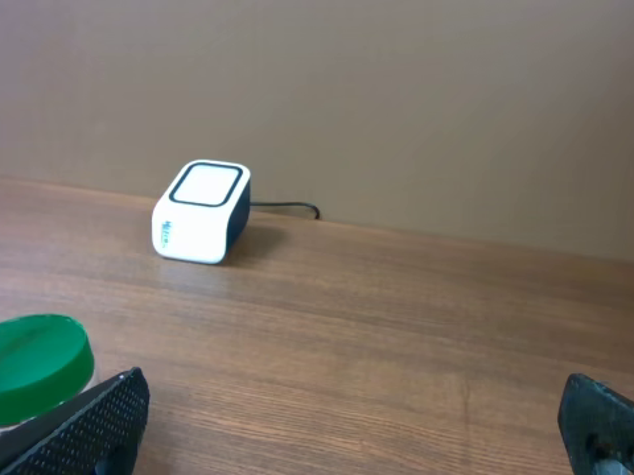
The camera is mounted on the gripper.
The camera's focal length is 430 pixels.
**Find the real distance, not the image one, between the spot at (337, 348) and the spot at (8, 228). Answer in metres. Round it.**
0.46m.

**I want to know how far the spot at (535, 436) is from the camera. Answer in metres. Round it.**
0.30m.

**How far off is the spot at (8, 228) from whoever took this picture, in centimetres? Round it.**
57cm.

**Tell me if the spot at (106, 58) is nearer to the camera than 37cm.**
No.

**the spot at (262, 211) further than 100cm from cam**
No.

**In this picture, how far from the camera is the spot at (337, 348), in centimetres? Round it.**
38cm.

